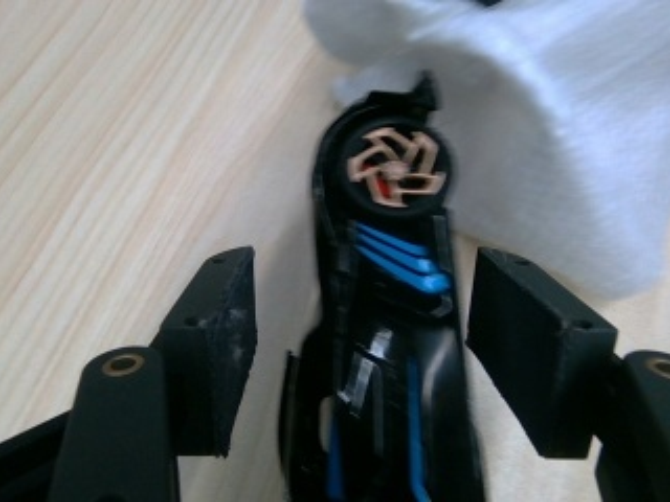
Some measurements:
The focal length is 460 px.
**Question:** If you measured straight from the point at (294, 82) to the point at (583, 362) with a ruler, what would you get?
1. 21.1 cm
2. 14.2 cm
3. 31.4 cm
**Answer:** 2

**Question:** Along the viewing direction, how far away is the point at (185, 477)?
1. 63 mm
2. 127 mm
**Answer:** 2

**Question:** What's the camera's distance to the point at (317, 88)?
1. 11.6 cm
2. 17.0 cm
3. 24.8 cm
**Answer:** 2

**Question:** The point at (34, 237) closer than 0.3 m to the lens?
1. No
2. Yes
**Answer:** 2

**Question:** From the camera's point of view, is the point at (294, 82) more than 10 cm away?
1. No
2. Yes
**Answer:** 2

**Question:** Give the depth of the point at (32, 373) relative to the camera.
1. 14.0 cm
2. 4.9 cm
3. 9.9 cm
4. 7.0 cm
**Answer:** 1

